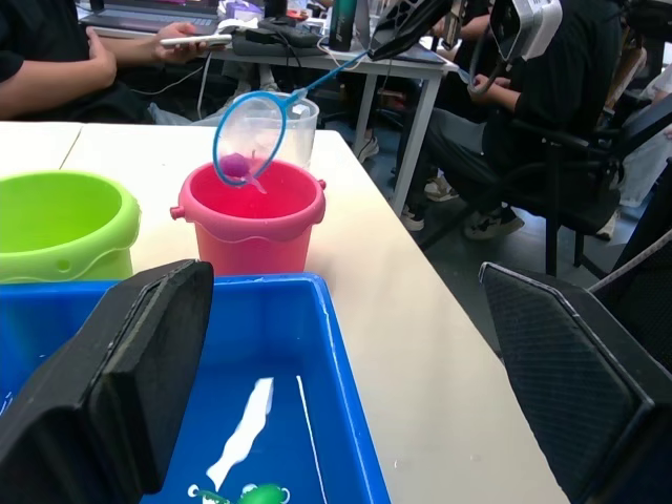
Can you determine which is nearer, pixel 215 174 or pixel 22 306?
pixel 22 306

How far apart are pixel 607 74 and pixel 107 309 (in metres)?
1.282

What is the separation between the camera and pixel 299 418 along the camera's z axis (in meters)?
0.229

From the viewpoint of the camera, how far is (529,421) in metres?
0.078

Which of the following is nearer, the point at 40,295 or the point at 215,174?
the point at 40,295

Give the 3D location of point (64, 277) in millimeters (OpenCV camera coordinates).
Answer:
(-147, 10, 221)

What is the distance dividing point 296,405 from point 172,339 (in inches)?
7.11

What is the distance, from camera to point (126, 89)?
892mm

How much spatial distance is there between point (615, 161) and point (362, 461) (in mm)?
1290

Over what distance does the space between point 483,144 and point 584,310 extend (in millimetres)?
1243

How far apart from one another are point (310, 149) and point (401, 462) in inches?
10.80

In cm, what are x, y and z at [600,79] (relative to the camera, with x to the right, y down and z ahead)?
(66.3, -45.2, 101.8)

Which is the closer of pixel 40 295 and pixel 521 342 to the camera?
pixel 521 342

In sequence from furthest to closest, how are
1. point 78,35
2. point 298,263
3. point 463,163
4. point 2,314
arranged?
1. point 463,163
2. point 78,35
3. point 298,263
4. point 2,314

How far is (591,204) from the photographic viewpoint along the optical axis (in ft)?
3.891

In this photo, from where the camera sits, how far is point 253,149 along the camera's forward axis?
0.994 feet

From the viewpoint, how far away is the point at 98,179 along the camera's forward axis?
278mm

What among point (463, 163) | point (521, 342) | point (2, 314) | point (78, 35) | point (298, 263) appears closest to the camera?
point (521, 342)

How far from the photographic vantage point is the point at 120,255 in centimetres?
24.6

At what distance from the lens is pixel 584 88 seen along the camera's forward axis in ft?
3.385

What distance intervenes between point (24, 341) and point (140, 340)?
213 mm

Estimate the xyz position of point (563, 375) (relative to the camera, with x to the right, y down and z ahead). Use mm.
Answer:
(37, 19, 67)

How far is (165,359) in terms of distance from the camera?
65mm
